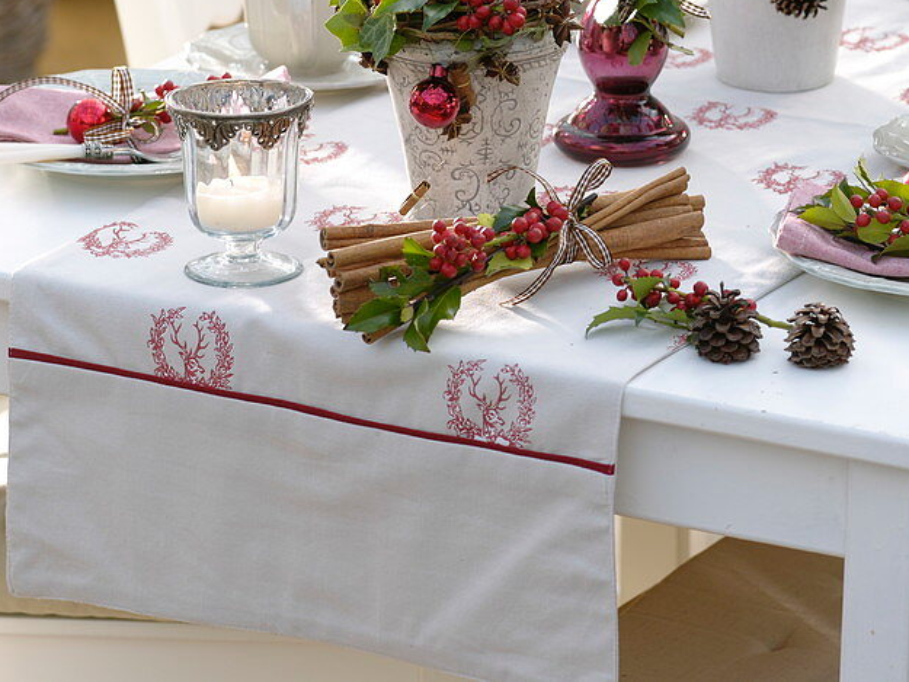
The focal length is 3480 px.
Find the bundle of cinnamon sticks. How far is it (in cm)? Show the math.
Location: (610, 217)
Endpoints: (322, 265), (703, 214)
Size in the image = √((703 - 322)² + (265 - 214)²) = 384 px
Physical size ≈ 21.6 cm
Depth = focal length · physical size / size in the image = 3480 · 21.6 / 384 = 195.8 cm
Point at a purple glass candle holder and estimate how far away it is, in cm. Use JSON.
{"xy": [610, 58], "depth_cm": 211.0}
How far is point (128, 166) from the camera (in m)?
2.067
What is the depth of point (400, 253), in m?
1.910
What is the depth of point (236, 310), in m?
1.902
